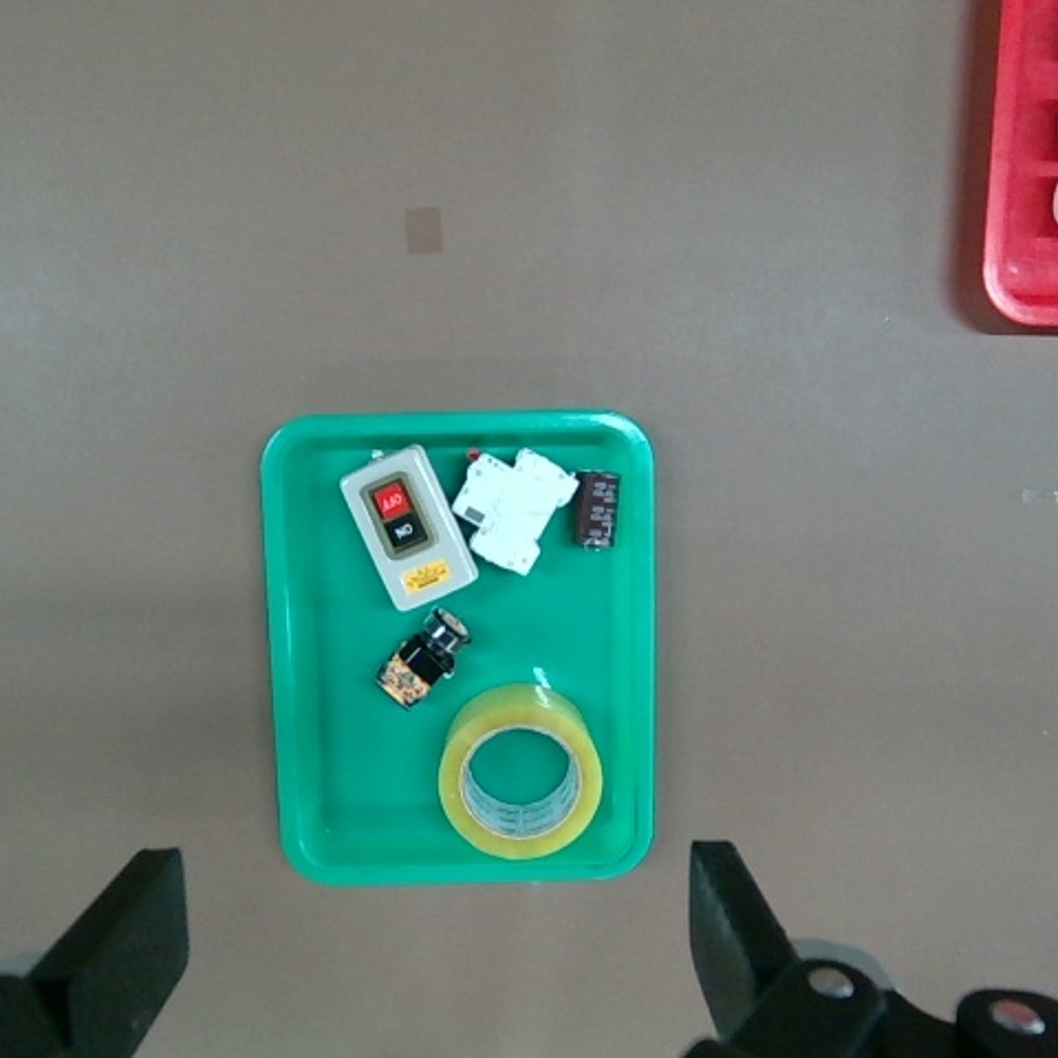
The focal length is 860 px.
Q1. quick q: the green tray located at x=364, y=821 or the tape located at x=501, y=827, which is smaller in real life?
A1. tape

Q2. Right or left? Which way must the plain red tray located at x=1045, y=281 be moved for it to appear horizontally centred in the photo?
A2. left

Q3. In the camera image, is the plain red tray located at x=1045, y=281 up or down from the green tray located at x=364, y=821?
A3. up

Q4. Moving the tape located at x=501, y=827 horizontally to reach the plain red tray located at x=1045, y=281: right or left?
A4. right

Q5. The plain red tray located at x=1045, y=281 is where the green tray located at x=364, y=821 has to end up. Which way does it move, left or right?
A5. right

